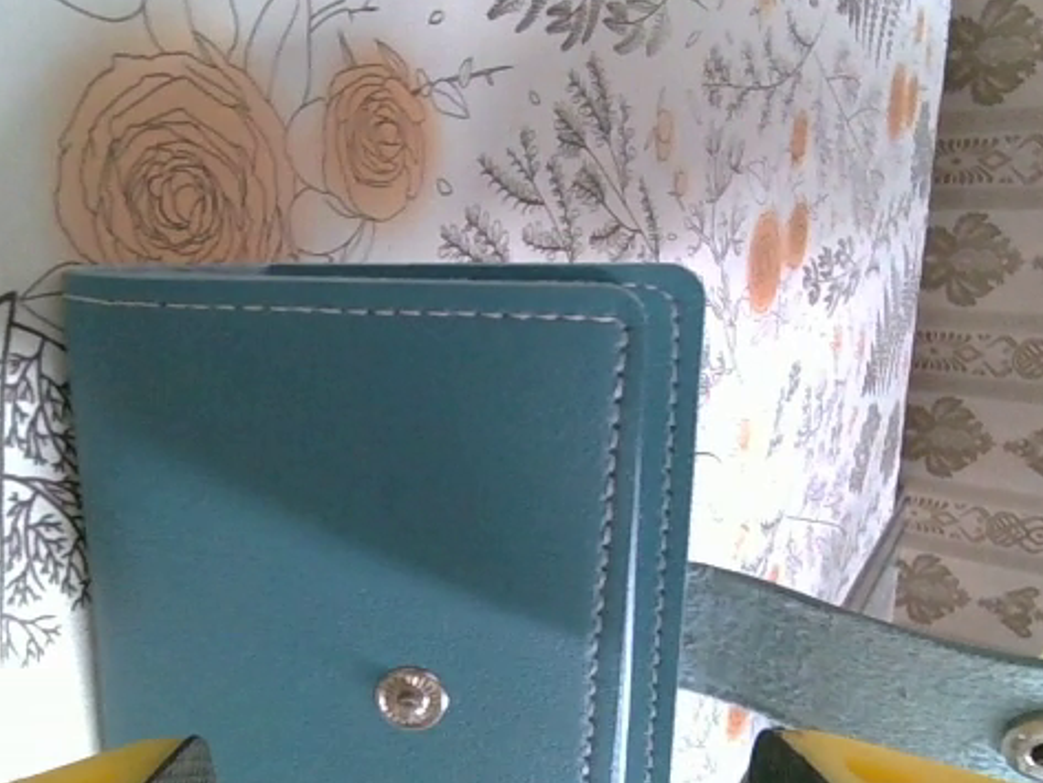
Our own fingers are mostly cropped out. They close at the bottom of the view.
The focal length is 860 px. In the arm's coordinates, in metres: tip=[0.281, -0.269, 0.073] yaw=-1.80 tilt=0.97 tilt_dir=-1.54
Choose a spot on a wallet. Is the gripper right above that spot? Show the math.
Wallet: pixel (386, 490)
Where the gripper would land: (275, 689)
Gap right in the image ≈ 0.008 m
Gap up in the image ≈ 0.028 m
Image right, in the arm's axes = (cos(yaw), sin(yaw)) = (cos(-1.80), sin(-1.80)) = (-0.227, -0.974)
Image up, in the arm's axes = (-sin(yaw), cos(yaw)) = (0.974, -0.227)
Move = gap right * image right + gap up * image up = 0.008 * (-0.227, -0.974) + 0.028 * (0.974, -0.227) = (0.025, -0.014) m
New position = tip + move = (0.281, -0.269) + (0.025, -0.014) = (0.306, -0.283) m
Distance to move = sqrt(0.025^2 + (-0.014)^2) = 0.029 m
Lined up (within 0.02 m)? 0.029 >= 0.02, so no
